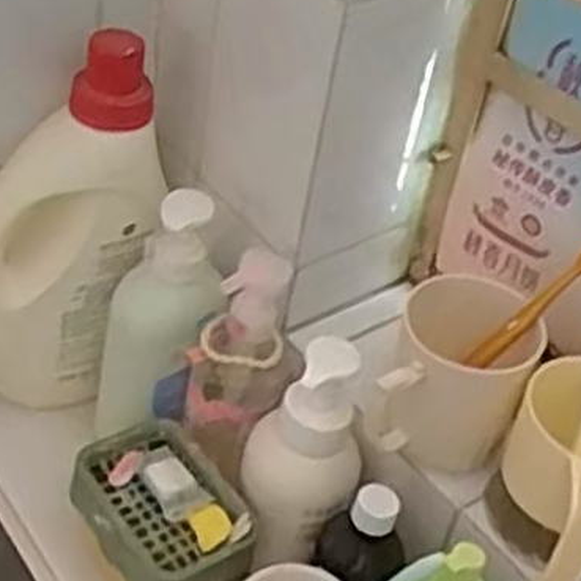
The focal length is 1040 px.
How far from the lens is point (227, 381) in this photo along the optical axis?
710mm

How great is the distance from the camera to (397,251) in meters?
0.77

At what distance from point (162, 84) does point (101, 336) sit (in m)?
0.20

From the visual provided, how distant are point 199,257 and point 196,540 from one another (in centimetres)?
18.8

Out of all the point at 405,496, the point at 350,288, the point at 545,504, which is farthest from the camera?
the point at 350,288

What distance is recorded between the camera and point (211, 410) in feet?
2.37

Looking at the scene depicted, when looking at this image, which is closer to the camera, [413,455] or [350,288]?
[413,455]

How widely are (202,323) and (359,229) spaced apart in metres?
0.14

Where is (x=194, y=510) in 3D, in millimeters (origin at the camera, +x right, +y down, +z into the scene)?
(-63, 143, 683)

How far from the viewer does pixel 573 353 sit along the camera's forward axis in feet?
2.08

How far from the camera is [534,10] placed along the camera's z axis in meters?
0.64

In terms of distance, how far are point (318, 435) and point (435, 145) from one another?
0.731 feet

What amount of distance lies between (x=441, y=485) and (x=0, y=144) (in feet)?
1.27

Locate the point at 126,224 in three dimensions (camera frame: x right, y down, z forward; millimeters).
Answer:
(-117, -47, 737)

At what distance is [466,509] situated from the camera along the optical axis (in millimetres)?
660

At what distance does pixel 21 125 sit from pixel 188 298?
0.593ft

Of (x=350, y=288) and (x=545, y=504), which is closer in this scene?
(x=545, y=504)

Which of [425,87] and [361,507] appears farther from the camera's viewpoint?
[425,87]

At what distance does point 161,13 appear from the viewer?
72.0 centimetres

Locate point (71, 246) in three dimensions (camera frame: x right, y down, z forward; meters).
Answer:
(-0.156, -0.032, 0.733)

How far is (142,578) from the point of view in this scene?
2.094 feet

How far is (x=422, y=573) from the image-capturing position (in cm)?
57.7

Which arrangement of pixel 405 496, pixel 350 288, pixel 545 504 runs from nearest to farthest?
pixel 545 504 → pixel 405 496 → pixel 350 288
